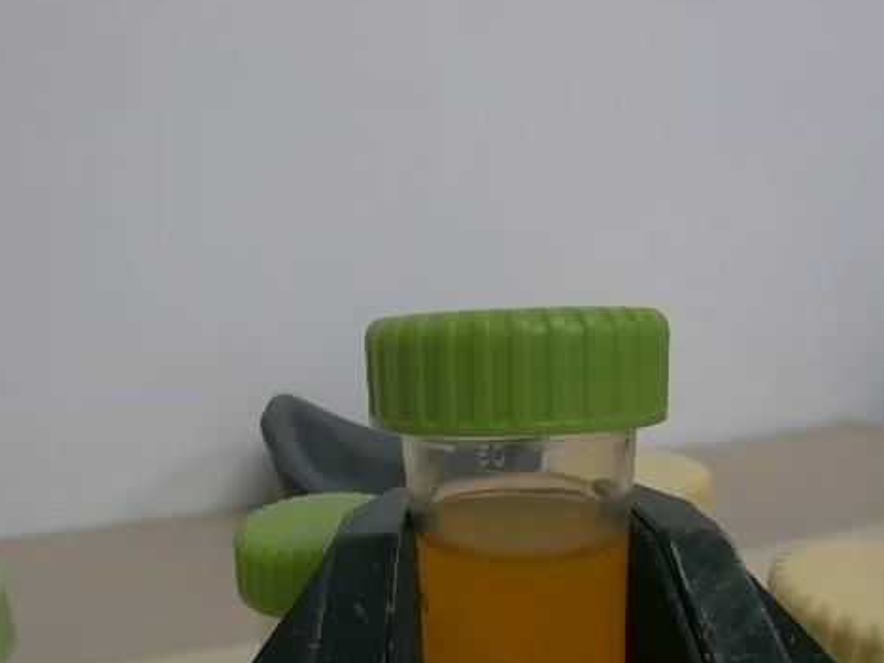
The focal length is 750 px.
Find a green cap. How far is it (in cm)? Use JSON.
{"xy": [560, 371], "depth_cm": 6.9}
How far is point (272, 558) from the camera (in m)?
0.127
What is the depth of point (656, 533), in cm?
7.7
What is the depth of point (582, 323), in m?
0.068
